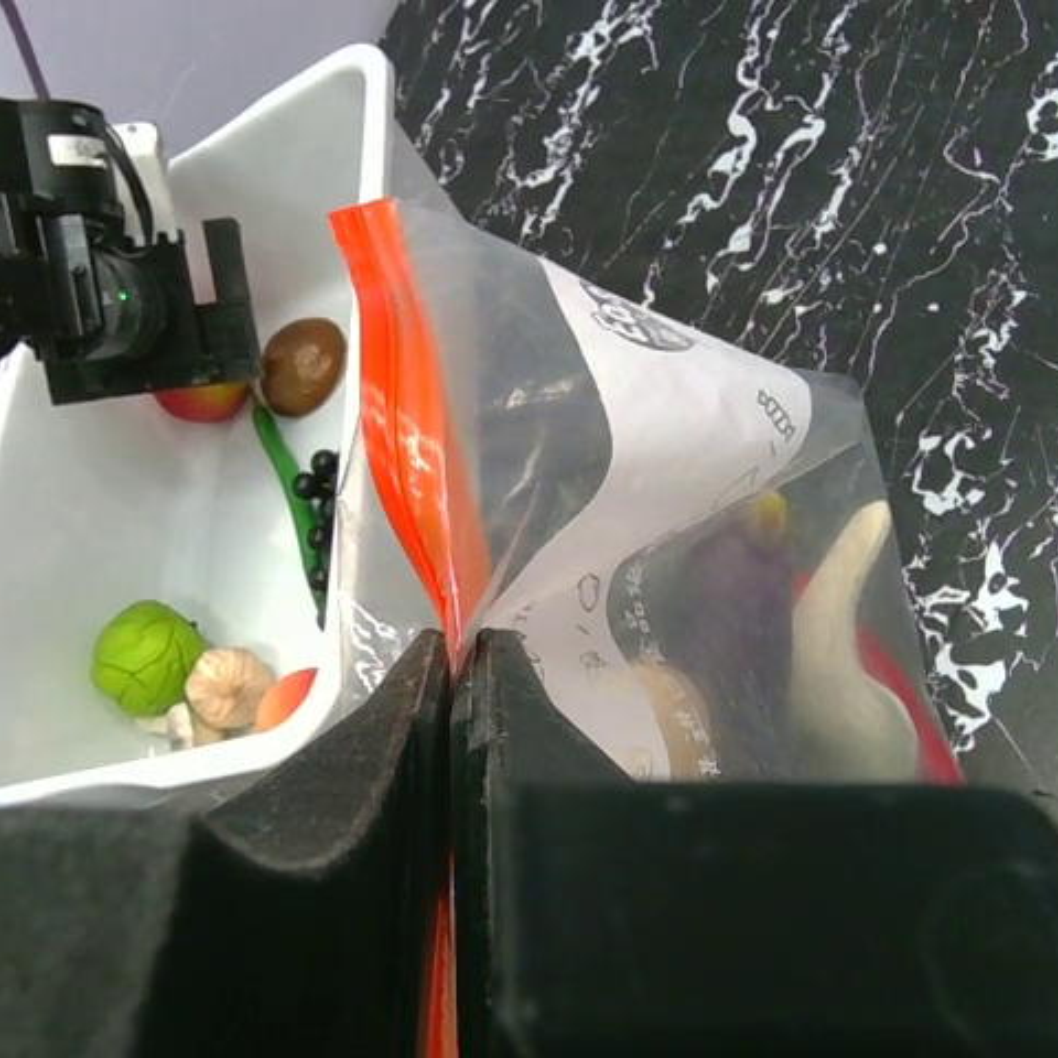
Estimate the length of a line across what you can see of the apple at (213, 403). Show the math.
True size ≈ 6.0 cm
Endpoints: (163, 409), (248, 399)
Apparent size = √((248 - 163)² + (409 - 399)²) = 86 px
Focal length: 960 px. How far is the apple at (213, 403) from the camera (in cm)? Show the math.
Depth = focal length · true size / apparent size = 960 · 6.0 / 86 = 67.0 cm
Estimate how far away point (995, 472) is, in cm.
41.2
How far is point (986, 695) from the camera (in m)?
0.38
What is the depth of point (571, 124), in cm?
64.7
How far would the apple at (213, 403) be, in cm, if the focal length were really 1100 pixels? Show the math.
Depth = focal length · true size / apparent size = 1100 · 6.0 / 86 = 76.7 cm
